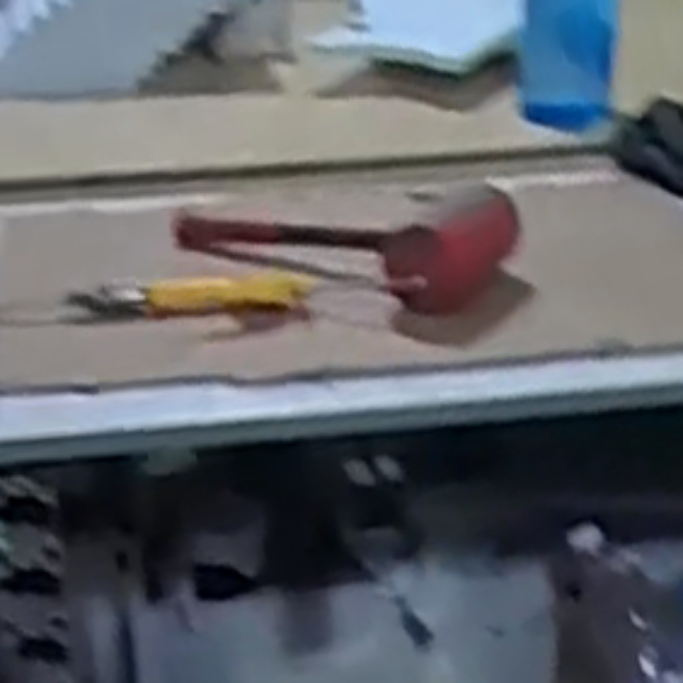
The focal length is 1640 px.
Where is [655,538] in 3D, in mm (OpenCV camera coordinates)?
(338, 213, 1755)

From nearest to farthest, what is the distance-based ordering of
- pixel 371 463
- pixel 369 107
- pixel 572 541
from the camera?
pixel 371 463 → pixel 572 541 → pixel 369 107

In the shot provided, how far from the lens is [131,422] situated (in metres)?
1.25

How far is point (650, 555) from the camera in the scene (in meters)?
1.73

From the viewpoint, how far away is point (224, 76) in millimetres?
2361

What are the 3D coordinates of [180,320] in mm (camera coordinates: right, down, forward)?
(-136, -17, 1400)

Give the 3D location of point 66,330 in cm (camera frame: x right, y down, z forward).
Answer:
(-23.7, -0.9, 142.6)

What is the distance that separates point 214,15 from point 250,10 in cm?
4.9

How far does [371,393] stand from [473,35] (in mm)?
1068

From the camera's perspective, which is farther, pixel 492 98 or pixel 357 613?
pixel 492 98

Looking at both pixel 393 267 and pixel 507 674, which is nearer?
pixel 393 267

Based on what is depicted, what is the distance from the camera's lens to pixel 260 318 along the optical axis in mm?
1385

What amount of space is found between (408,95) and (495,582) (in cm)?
64.1

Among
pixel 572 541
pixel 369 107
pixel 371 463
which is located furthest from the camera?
pixel 369 107

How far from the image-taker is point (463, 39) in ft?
7.28

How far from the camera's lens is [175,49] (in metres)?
2.33

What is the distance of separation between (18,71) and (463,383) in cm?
122.1

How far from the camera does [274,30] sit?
2262 millimetres

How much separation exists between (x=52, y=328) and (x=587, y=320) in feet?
1.52

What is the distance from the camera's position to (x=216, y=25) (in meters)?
2.27

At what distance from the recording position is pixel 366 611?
171.3cm

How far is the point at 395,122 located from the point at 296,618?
61.6cm

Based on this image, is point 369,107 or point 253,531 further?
point 369,107
